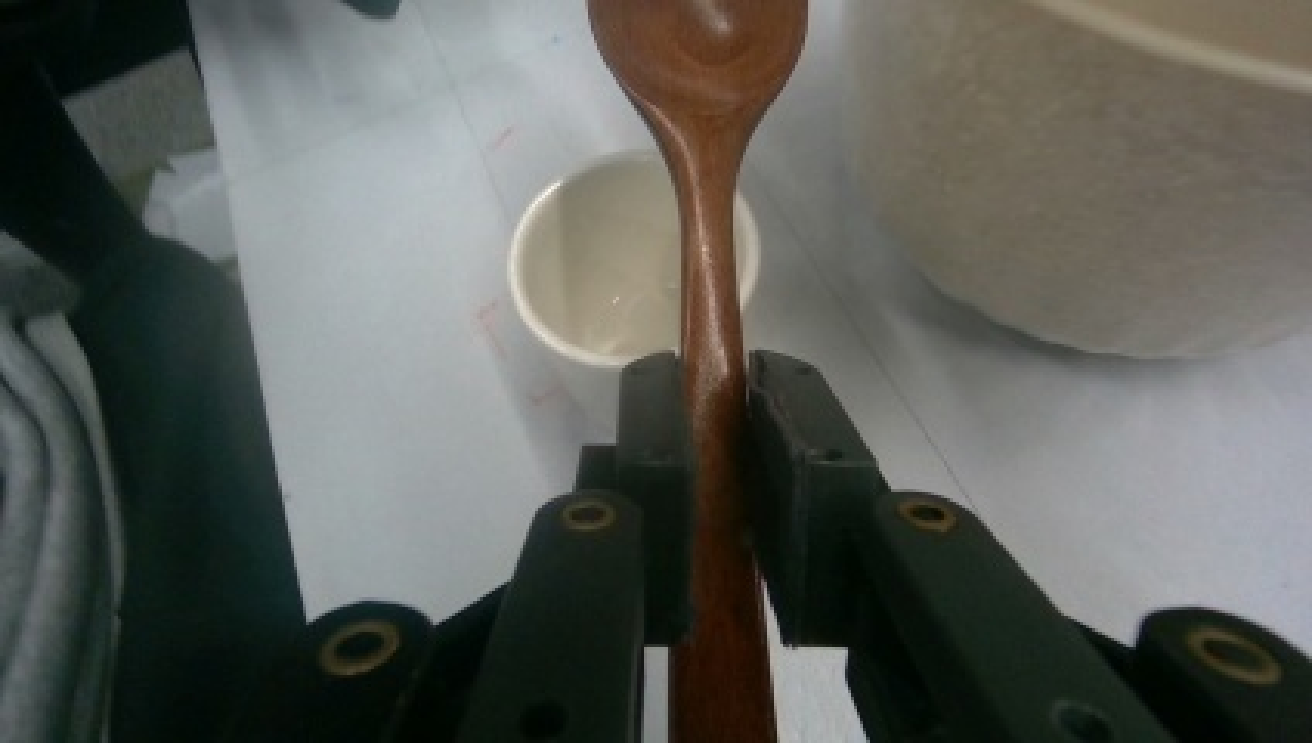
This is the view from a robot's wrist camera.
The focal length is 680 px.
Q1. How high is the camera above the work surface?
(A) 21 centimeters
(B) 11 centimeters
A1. A

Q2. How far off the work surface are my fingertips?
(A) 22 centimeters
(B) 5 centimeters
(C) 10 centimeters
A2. C

